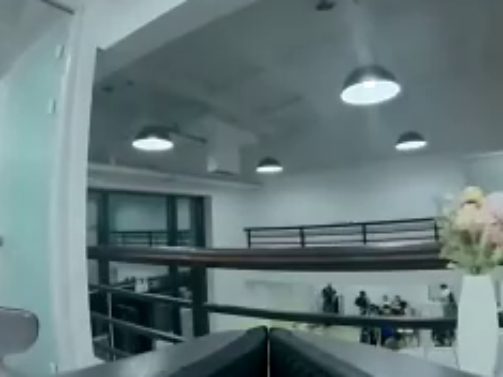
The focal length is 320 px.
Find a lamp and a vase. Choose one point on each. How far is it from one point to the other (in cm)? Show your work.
Lamp: pixel (369, 84), depth ≈ 251.6 cm
Vase: pixel (478, 318), depth ≈ 47.3 cm
Difference across the image ≈ 108.1 cm
Depth difference = 251.6 − 47.3 = 204.3 cm
Straight-line distance = √(difference across the image² + depth difference²) = √(108.1² + 204.3²) = 231.1 cm
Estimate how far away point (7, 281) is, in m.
1.669
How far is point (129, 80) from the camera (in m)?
4.271
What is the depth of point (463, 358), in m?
0.483
